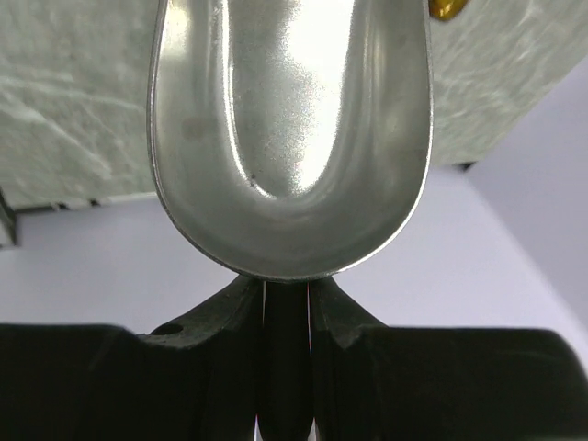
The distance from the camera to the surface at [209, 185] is 11.4cm.
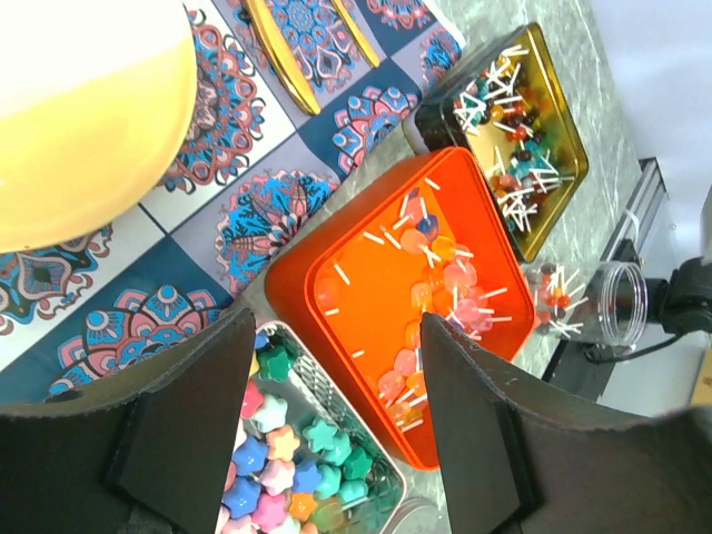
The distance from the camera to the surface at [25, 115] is 20.6cm.
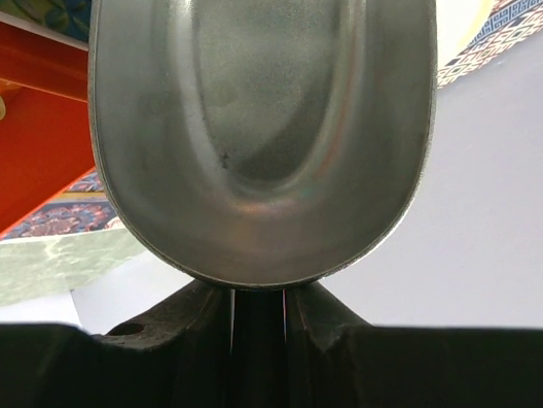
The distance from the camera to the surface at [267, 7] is 11.4cm.
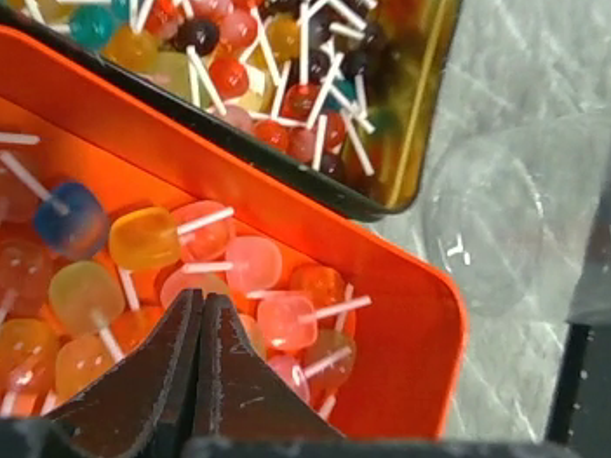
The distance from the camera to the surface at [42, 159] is 20.2cm.
